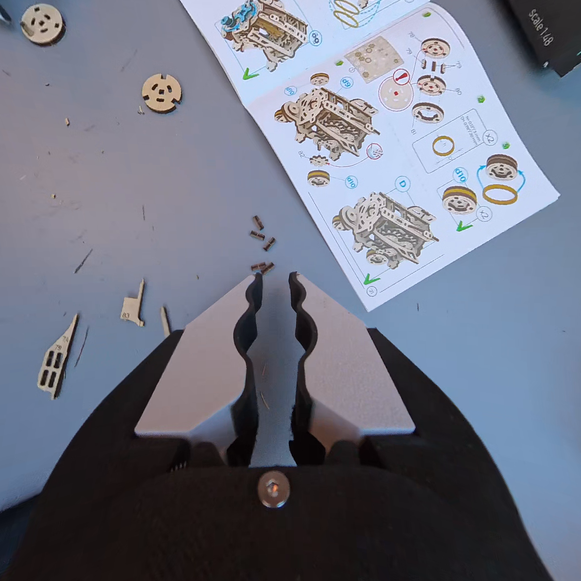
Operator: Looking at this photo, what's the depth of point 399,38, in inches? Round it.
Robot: 7
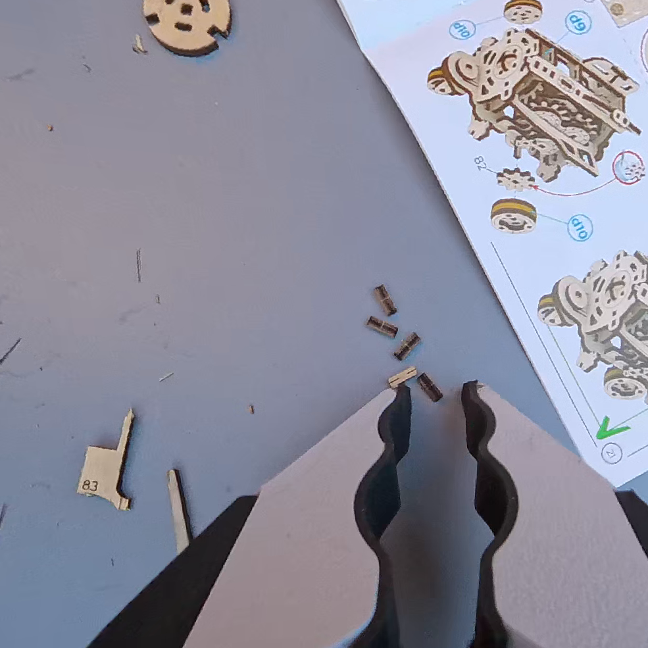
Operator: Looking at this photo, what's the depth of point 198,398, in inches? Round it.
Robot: 6
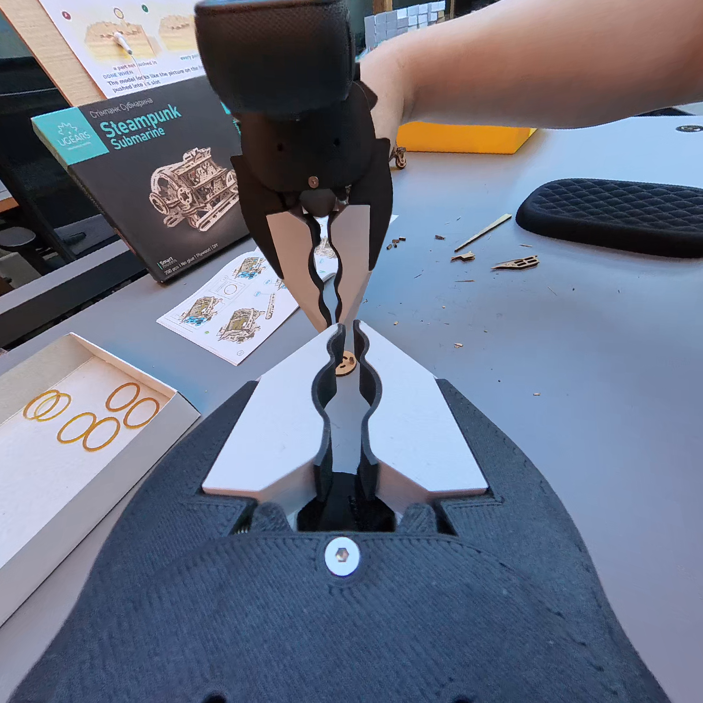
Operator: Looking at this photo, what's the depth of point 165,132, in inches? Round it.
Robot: 13
